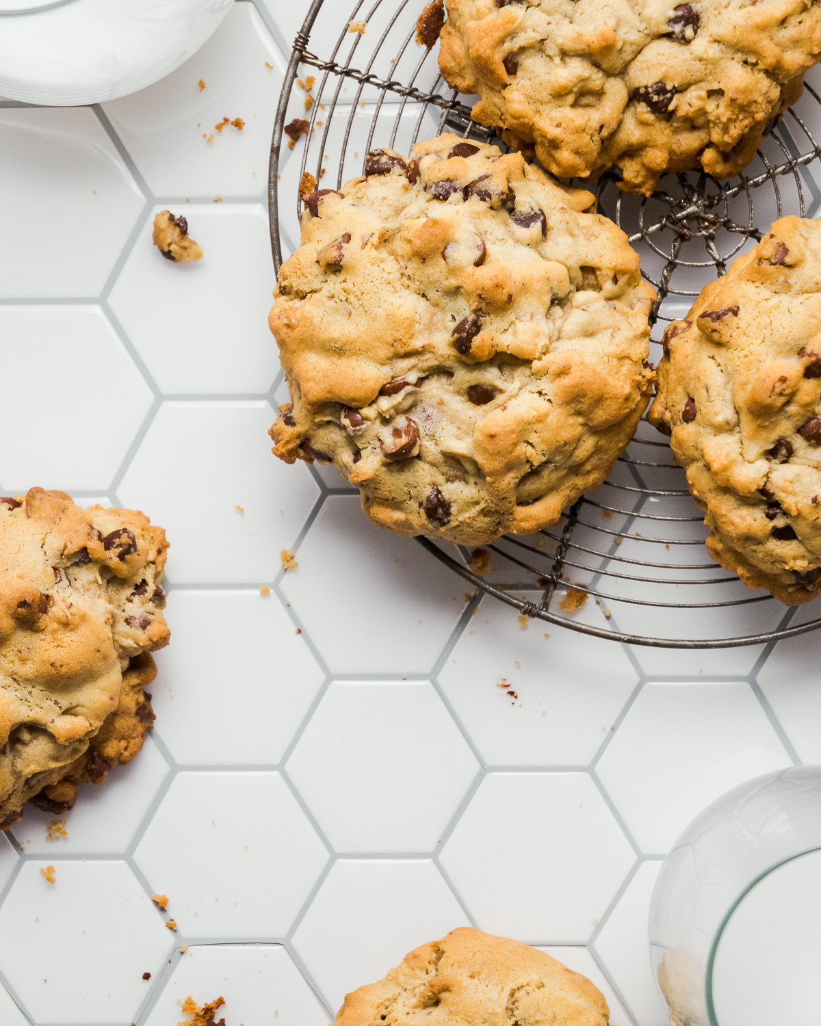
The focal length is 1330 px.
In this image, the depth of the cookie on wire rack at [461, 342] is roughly 346 millimetres.
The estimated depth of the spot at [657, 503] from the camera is 407 millimetres.
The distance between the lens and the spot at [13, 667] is 372 millimetres.
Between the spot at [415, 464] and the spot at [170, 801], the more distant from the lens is the spot at [170, 801].
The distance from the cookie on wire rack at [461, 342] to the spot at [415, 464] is 36 millimetres.
